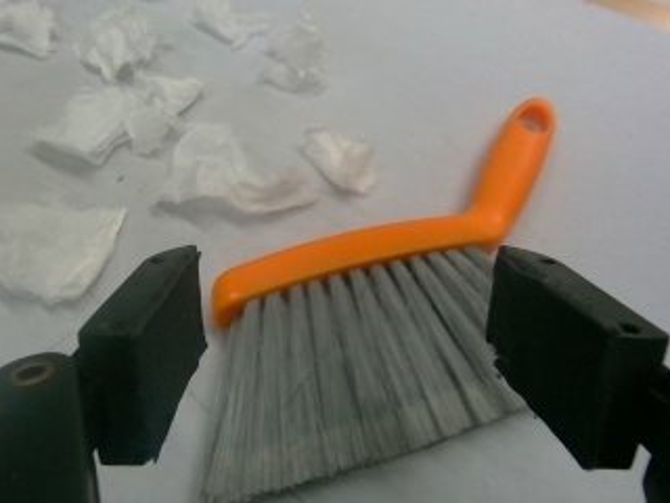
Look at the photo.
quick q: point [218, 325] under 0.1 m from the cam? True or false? false
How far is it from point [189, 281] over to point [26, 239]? approx. 0.116 m
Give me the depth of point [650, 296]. approx. 0.198 m
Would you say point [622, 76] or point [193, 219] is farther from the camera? point [622, 76]
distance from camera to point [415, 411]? approx. 0.143 m
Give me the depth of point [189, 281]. approx. 0.089 m
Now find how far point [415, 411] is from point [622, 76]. approx. 0.272 m
